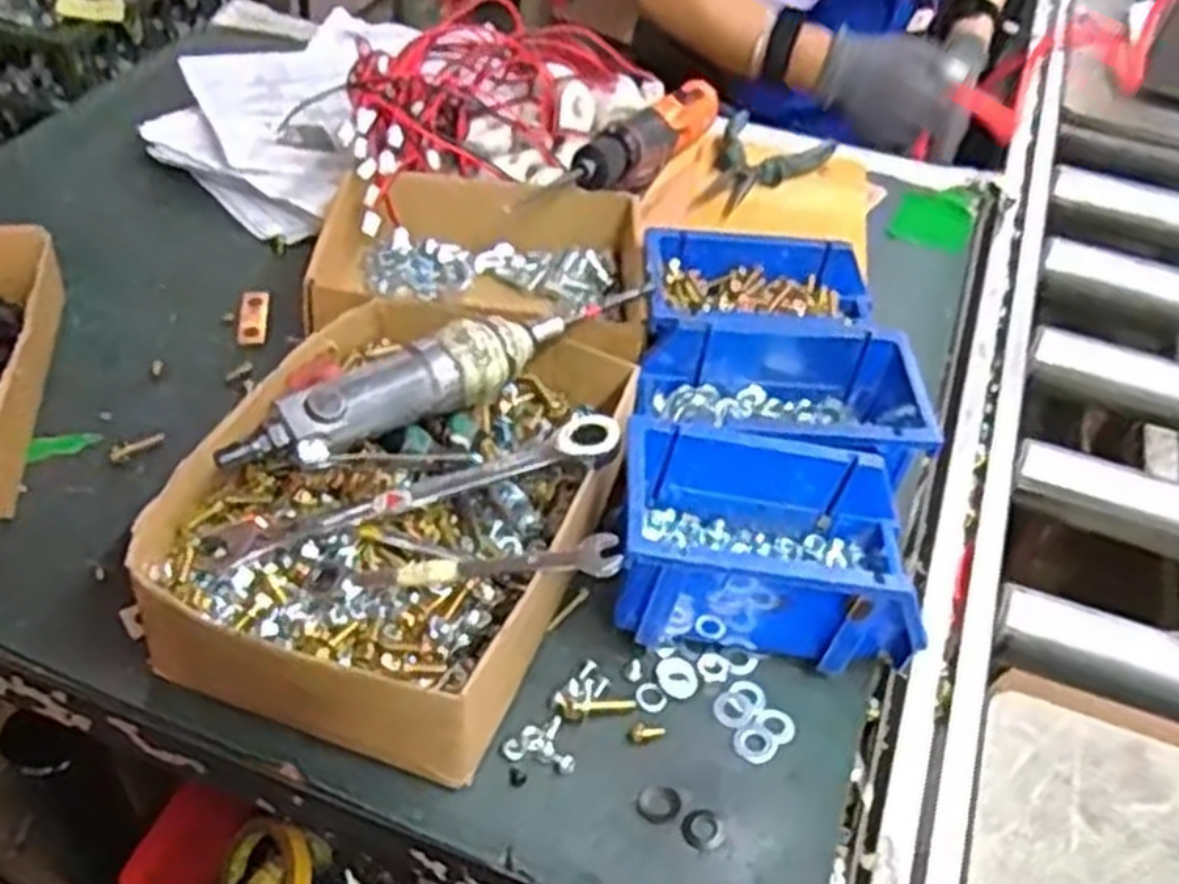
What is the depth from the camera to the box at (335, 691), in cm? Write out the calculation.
Edges: (450, 306), (286, 727)
Actual size across the line of sight ~ 24.1 cm
Apparent size = sqrt((450 - 286)**2 + (727 - 306)**2) = 452 px
Focal length ~ 1020 px
Distance from the camera = focal length * actual size / apparent size = 1020 * 24.1 / 452 = 54.4 cm
